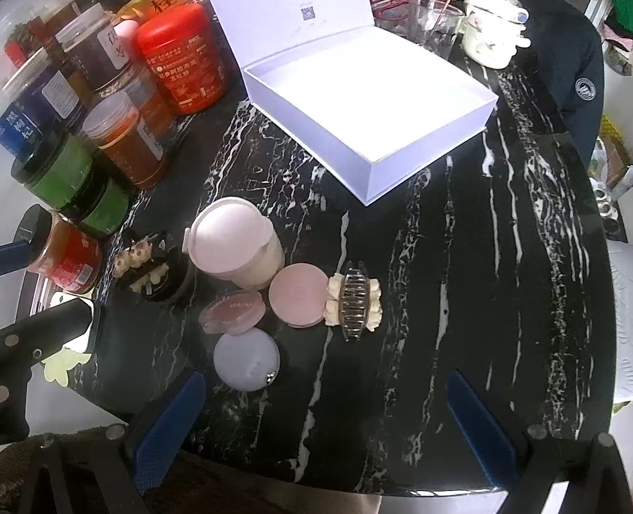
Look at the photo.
(1) Taking the lilac compact at (246, 364) as the reference, how far behind it is the surface at (309, 152) in depth, in inches? No need to be exact. Answer in a sentence.
Solution: The surface at (309, 152) sits deeper in the scene than the lilac compact at (246, 364), by 4in.
(2) Along the viewing direction, how far away is the pink compact at (300, 294), in inches? No need to be exact. Answer in a sentence.
Solution: The camera's distance to the pink compact at (300, 294) comes out to 9in.
(3) The surface at (515, 89) and the black marble table at (492, 252): distance, in inches? No need to be exact. Answer in a sentence.
Solution: The straight-line distance between the surface at (515, 89) and the black marble table at (492, 252) is 15in.
(4) Tell me how far it is between the pink compact at (300, 294) and the lilac compact at (246, 364). (in inches) No need to be exact. Answer in a sentence.
Solution: The pink compact at (300, 294) and the lilac compact at (246, 364) are 3in apart.
(5) I'm wondering how far the surface at (324, 298) is from the surface at (319, 196). (in inches) No need to be exact. Answer in a sentence.
Solution: The estimated distance from the surface at (324, 298) to the surface at (319, 196) is 4in.
(6) The black marble table at (492, 252) — depth, in inches? No need to be exact. Answer in a sentence.
Solution: Along the camera's viewing axis, the black marble table at (492, 252) is 10in out.
